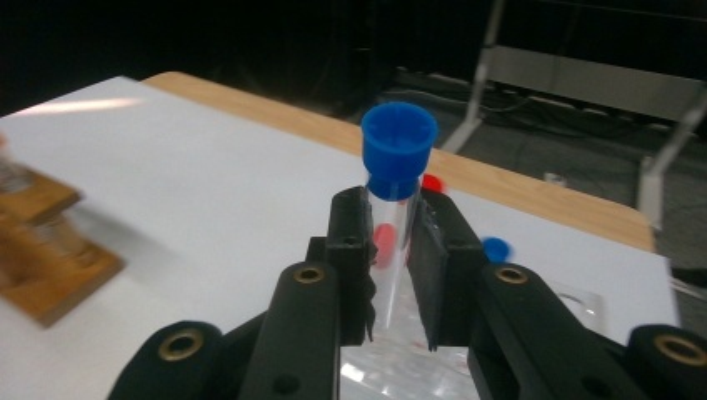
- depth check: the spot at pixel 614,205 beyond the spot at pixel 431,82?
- nope
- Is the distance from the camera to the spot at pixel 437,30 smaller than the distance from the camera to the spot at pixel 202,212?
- nope
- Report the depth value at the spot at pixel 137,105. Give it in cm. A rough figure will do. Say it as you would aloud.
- fifty-four centimetres
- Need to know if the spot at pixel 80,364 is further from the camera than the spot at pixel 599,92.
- nope
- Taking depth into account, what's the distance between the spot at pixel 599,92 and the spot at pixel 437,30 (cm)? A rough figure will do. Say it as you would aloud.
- ninety-four centimetres
